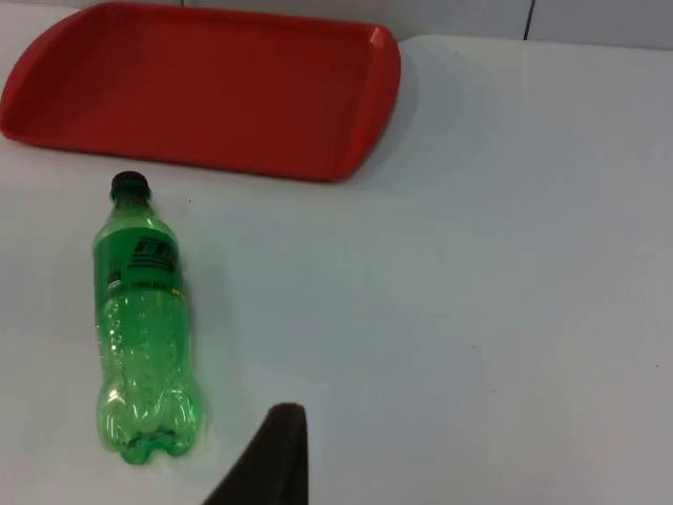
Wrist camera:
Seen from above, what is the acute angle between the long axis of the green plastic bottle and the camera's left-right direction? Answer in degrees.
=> 77
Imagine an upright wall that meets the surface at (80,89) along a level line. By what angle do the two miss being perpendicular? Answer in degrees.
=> 1
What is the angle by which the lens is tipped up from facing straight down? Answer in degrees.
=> 41
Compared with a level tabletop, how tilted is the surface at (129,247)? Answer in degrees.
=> 1
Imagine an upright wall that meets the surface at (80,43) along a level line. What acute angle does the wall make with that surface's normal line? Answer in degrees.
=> 44
